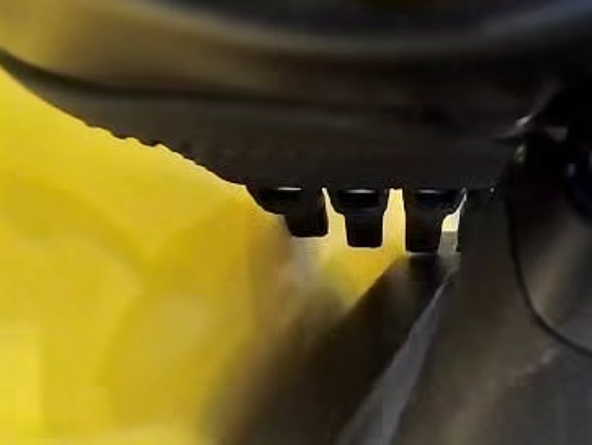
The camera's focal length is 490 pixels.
depth diff the point at (x=241, y=436) - the point at (x=417, y=437): 3.1 inches
distance from the point at (x=417, y=437) to the point at (x=233, y=162): 1.9 inches
nearer the camera, the point at (x=61, y=274) or the point at (x=233, y=162): the point at (x=233, y=162)
camera-to-point at (x=223, y=121) distance: 2.5 inches
viewer distance to the point at (x=496, y=128): 2.2 inches
range to the point at (x=219, y=400): 5.7 inches
